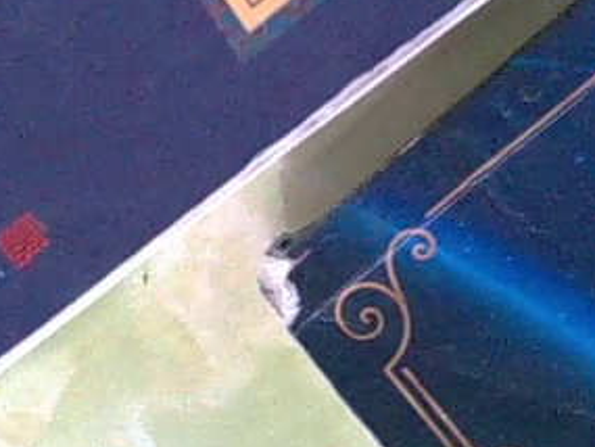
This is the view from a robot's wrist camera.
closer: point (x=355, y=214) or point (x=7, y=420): point (x=355, y=214)
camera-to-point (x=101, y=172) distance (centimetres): 10.4
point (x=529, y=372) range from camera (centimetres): 10.2
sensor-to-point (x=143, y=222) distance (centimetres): 10.3
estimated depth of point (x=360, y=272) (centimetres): 10.5
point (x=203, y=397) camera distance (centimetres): 12.7
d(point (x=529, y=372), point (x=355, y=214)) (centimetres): 2.8
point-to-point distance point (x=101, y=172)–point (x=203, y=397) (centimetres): 4.1
